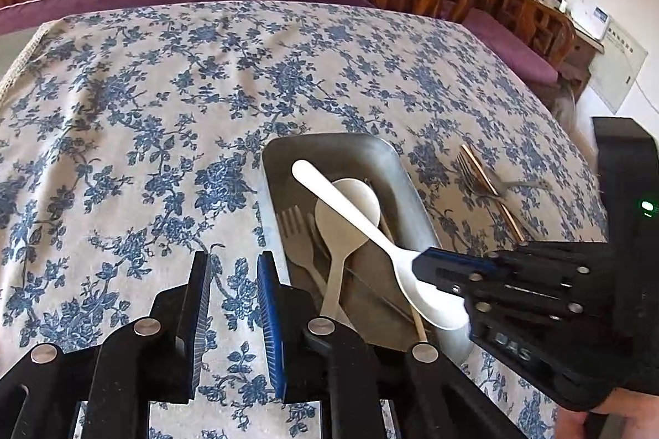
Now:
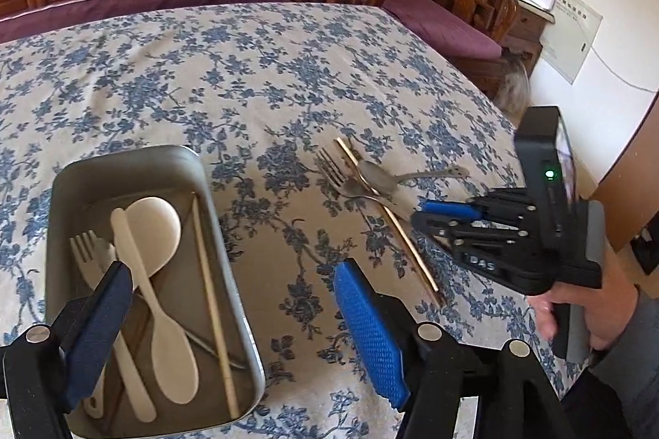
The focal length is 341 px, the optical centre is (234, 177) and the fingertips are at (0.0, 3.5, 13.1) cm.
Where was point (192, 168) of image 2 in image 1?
[380, 155]
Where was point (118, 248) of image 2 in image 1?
[321, 223]
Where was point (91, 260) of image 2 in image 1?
[294, 235]
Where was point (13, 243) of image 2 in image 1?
[184, 216]
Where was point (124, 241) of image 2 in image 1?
[337, 217]
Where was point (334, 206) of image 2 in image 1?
[469, 202]
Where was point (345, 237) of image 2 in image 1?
[480, 228]
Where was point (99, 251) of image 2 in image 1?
[304, 226]
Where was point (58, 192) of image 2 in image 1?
[266, 165]
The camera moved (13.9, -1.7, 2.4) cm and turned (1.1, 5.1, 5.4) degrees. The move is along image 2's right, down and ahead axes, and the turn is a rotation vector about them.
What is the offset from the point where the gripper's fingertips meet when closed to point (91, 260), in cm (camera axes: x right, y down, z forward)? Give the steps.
Same point in image 1: (294, 235)
Lens distortion: too large to triangulate
Depth ≈ 24.2 cm
Right of the camera ≈ -11.1 cm
Down from the camera ≈ 6.5 cm
From the fingertips = (right, down, depth) − fingertips = (-11.1, 6.5, 24.2) − (0.0, 3.5, 13.1) = (-11.1, 3.0, 11.1) cm
Between the fingers? no
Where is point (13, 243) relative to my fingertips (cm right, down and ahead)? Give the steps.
Same point in image 1: (184, 216)
Lens distortion: too large to triangulate
Depth ≈ 26.2 cm
Right of the camera ≈ -20.4 cm
Down from the camera ≈ 6.1 cm
From the fingertips = (right, down, depth) − fingertips = (-20.4, 6.1, 26.2) − (0.0, 3.5, 13.1) = (-20.4, 2.6, 13.1) cm
Between the fingers? no
